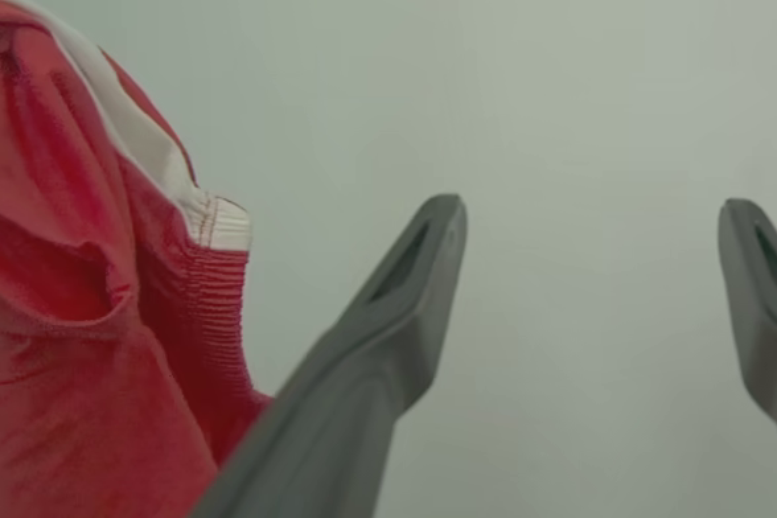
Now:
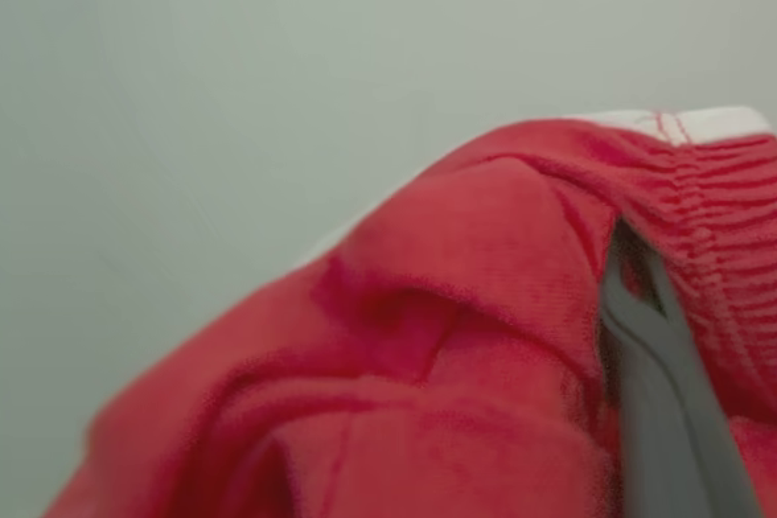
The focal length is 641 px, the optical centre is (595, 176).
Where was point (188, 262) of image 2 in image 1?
[498, 316]
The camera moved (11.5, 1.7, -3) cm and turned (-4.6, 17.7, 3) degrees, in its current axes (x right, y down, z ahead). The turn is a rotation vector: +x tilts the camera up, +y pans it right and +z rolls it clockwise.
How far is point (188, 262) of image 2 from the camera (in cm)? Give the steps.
Same point in image 1: (498, 316)
Lens distortion: small
Without the rotation = (498, 316) rotated by (4.6, -17.7, -3) degrees = (289, 284)
Shift in x = 289 − 188 = 101 px
Pixels from centre = 289 − 595 = -306 px
Depth = (focal length × move right − pixels from centre × move ahead) / shift = (641 × 11.5 − (-306) × (-3)) / 101 = (7371.5 − 918) / 101 = 6453.5 / 101 = 63.9 cm
